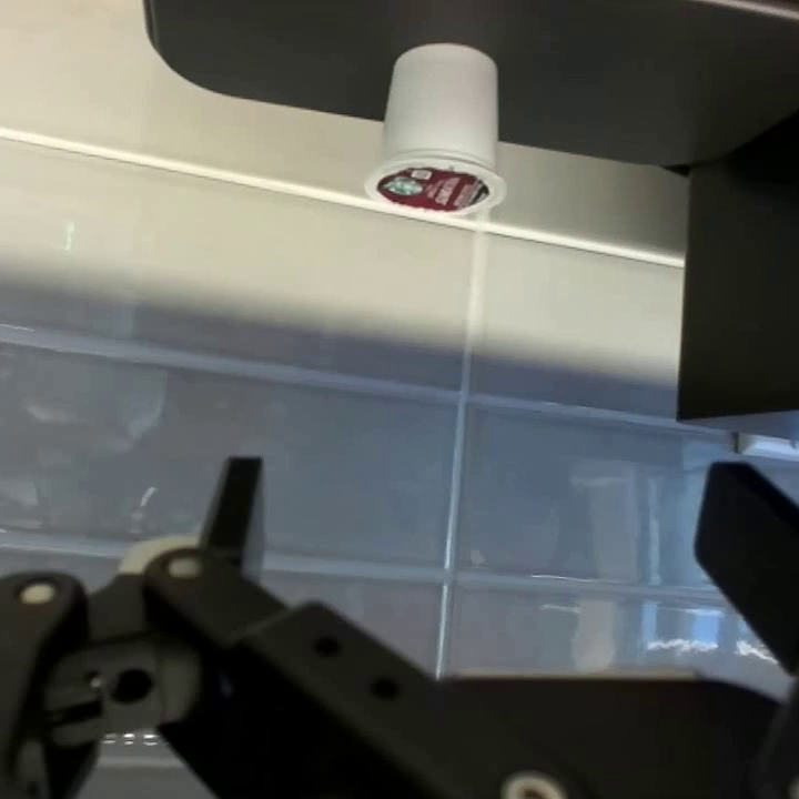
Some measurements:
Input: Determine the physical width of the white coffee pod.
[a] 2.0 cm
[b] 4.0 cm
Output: b
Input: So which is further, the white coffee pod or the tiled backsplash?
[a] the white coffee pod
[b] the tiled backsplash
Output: b
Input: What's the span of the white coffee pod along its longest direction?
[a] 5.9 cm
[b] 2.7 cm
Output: a
